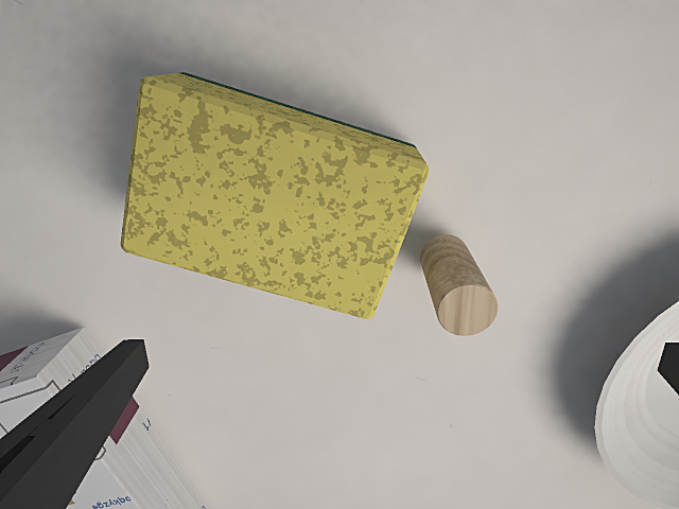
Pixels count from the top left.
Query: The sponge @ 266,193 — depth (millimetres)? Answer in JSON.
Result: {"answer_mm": 155}
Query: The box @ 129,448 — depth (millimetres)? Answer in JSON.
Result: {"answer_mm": 223}
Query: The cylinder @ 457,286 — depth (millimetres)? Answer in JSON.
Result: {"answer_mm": 155}
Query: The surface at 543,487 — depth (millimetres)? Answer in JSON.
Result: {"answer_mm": 253}
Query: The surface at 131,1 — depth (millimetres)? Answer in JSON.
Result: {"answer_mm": 165}
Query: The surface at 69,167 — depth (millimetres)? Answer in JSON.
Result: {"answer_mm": 190}
